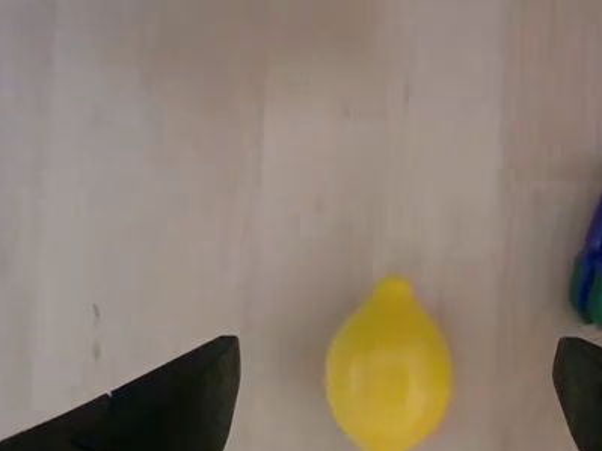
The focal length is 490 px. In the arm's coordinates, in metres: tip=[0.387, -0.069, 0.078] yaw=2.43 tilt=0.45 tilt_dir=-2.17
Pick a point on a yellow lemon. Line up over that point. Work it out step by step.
Yellow lemon: at (385, 374)
Where the gripper would land: (381, 351)
Error right in the image ≈ 0.002 m
Error up in the image ≈ -0.008 m
Image right, in the arm's axes = (cos(yaw), sin(yaw)) = (cos(2.43), sin(2.43)) = (-0.757, 0.653)
Image up, in the arm's axes = (-sin(yaw), cos(yaw)) = (-0.653, -0.757)
Move = error right * image right + error up * image up = 0.002 * (-0.757, 0.653) + (-0.008) * (-0.653, -0.757) = (0.004, 0.007) m
New position = tip + move = (0.387, -0.069) + (0.004, 0.007) = (0.391, -0.062) m
Length of the move = sqrt(0.004^2 + 0.007^2) = 0.008 m
Already lined up (within 0.02 m)? 0.008 < 0.02, so yes
